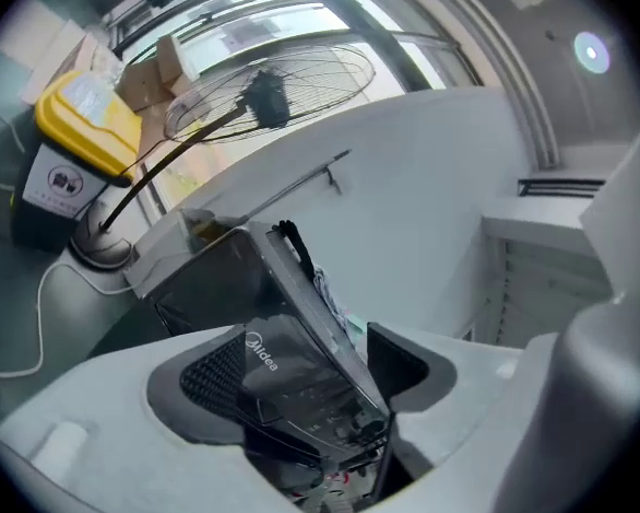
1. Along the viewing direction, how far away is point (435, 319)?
51.4 in.
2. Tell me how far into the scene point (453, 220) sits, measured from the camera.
42.4 in.
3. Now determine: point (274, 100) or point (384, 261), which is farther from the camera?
Point (384, 261).
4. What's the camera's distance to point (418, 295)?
46.1 in.
